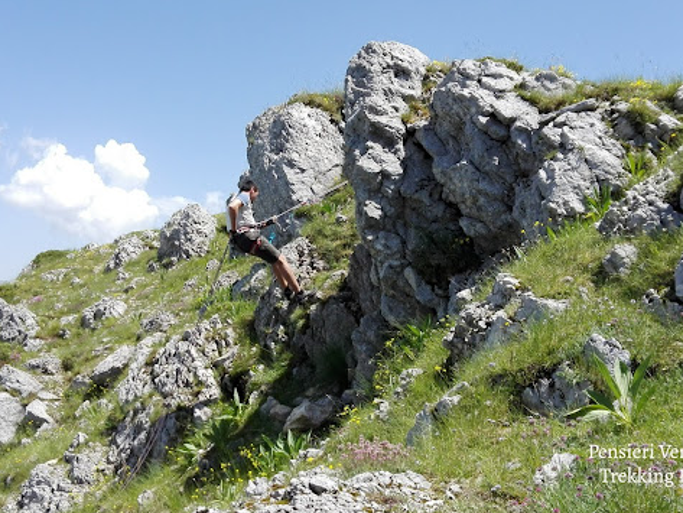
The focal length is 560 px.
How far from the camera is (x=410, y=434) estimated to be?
294 inches

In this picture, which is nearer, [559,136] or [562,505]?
[562,505]

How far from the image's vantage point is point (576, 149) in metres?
11.3

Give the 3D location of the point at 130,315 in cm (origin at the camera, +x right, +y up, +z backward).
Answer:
(-916, -257, -2414)

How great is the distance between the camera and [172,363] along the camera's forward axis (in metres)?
16.2

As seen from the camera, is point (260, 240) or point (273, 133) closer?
point (260, 240)

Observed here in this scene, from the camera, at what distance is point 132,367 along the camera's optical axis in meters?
17.9

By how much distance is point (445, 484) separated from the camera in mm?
5655

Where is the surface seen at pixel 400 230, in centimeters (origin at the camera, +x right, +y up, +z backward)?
(139, 61, -1336)

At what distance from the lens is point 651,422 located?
19.1 ft

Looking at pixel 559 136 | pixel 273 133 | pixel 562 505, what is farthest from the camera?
pixel 273 133

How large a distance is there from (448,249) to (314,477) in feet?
26.5

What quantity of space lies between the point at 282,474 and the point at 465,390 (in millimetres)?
2639

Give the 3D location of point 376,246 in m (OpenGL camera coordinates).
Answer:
(0.80, 0.24, -13.19)

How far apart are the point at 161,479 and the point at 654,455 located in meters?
11.0

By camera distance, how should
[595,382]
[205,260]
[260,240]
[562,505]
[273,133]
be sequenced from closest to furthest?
[562,505] → [595,382] → [260,240] → [273,133] → [205,260]

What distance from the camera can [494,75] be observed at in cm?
1351

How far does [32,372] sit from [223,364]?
10.2 m

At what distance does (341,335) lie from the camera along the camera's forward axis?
14.2 metres

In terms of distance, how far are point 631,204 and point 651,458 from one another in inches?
230

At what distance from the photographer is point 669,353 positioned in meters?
6.73

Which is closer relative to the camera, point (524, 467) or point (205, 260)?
point (524, 467)

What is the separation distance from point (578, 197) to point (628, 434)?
243 inches
